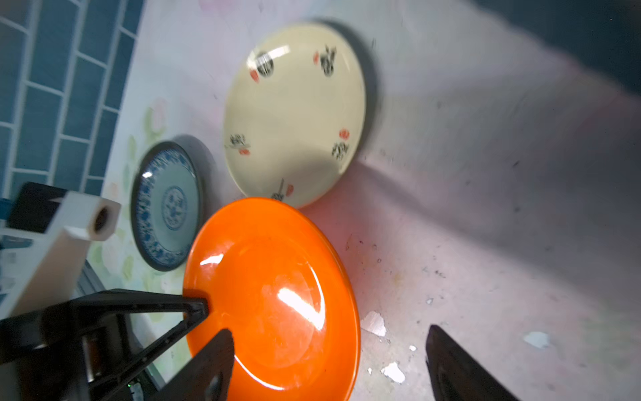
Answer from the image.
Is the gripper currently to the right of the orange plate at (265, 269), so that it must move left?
yes
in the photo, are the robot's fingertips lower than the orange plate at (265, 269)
Yes.
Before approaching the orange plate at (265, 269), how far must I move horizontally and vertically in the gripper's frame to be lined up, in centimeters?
It's 4.6 centimeters to the left and 3.0 centimeters down.
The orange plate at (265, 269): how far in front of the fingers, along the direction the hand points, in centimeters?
That'd be 7.3 centimeters.
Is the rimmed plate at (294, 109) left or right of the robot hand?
Left!
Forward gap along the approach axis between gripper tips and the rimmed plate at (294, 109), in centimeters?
16.9 centimeters along the approach axis.
